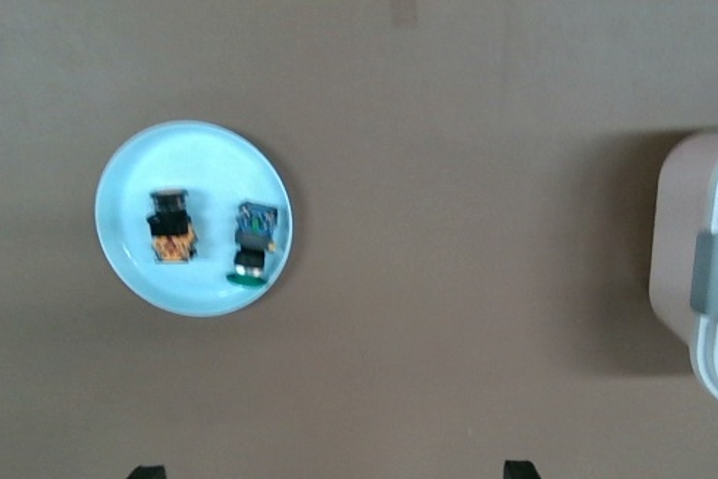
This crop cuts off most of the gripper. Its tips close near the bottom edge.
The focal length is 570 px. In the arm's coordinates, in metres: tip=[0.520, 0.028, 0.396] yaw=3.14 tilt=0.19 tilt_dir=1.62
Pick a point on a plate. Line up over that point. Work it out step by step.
Plate: pixel (201, 157)
Where the gripper would land: (359, 209)
Gap right in the image ≈ -0.147 m
Gap up in the image ≈ 0.054 m
Image right, in the arm's axes = (cos(yaw), sin(yaw)) = (cos(3.14), sin(3.14)) = (-1.000, 0.002)
Image up, in the arm's axes = (-sin(yaw), cos(yaw)) = (-0.002, -1.000)
Move = gap right * image right + gap up * image up = -0.147 * (-1.000, 0.002) + 0.054 * (-0.002, -1.000) = (0.147, -0.054) m
New position = tip + move = (0.520, 0.028) + (0.147, -0.054) = (0.667, -0.026) m
Distance to move = sqrt(0.147^2 + (-0.054)^2) = 0.157 m
Lined up before the move (within 0.02 m)? 0.157 >= 0.02, so no
